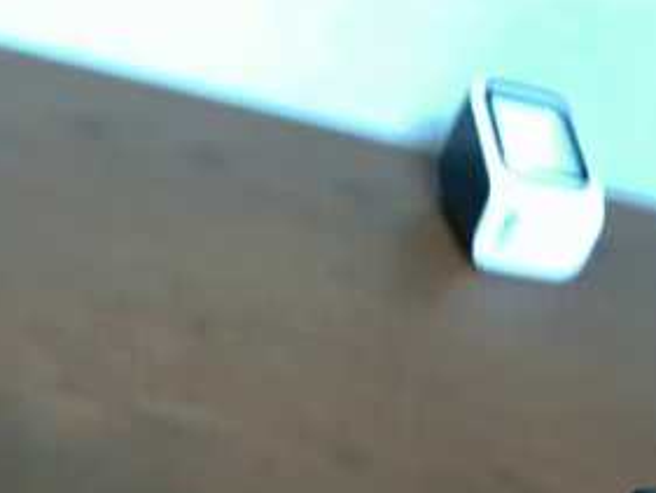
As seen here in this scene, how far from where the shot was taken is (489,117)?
0.521 meters

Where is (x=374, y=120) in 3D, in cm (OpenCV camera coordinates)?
(3.6, -10.2, 62.8)

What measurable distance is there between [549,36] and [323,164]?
0.203 meters

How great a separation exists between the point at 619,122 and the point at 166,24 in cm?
38.1

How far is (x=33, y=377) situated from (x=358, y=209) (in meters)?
0.276

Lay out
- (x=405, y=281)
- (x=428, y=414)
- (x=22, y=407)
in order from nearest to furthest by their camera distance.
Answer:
1. (x=22, y=407)
2. (x=428, y=414)
3. (x=405, y=281)

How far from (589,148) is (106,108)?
0.406m

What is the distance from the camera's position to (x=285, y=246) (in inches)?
18.53

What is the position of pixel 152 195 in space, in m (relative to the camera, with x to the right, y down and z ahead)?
(-0.109, -0.032, 0.463)

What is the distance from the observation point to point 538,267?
525mm

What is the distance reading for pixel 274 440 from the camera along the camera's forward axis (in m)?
0.344

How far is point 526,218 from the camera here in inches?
19.59

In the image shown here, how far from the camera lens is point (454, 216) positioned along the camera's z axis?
1.787 feet

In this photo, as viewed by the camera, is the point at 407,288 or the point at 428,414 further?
the point at 407,288

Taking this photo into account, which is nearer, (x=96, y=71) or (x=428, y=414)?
(x=428, y=414)

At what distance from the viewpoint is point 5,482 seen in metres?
0.279

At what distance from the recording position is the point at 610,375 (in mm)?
485

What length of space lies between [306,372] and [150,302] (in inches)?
3.48

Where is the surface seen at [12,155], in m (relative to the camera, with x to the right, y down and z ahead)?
(-0.192, -0.055, 0.444)

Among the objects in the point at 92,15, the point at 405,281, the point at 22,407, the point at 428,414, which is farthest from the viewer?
the point at 92,15

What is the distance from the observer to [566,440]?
0.420 m

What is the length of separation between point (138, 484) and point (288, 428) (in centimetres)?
8.0

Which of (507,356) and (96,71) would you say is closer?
(507,356)
